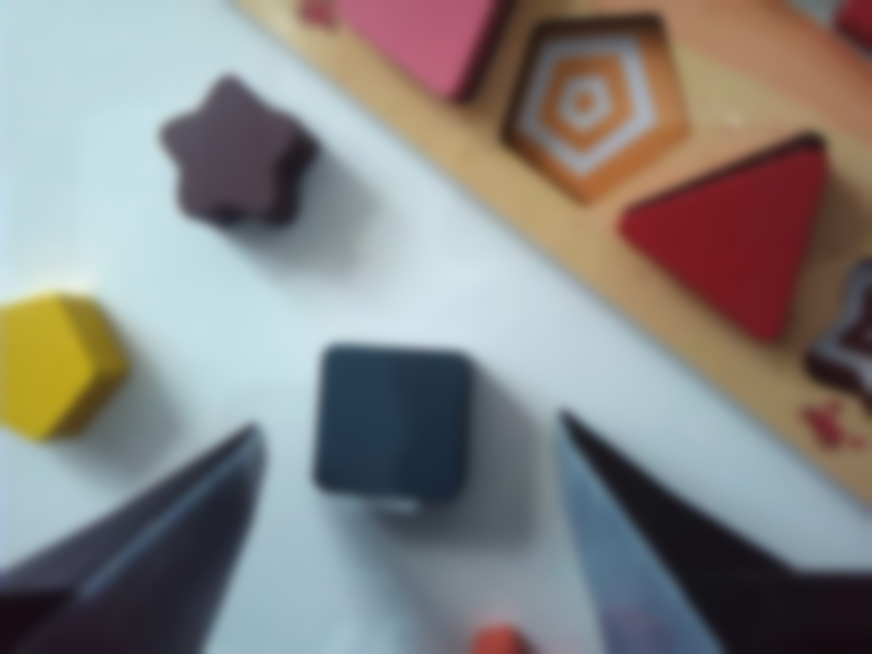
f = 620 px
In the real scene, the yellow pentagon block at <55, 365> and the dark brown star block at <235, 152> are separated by 7 cm, point to point.
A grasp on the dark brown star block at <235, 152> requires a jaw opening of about 3 cm.
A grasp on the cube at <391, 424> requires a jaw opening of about 3 cm.
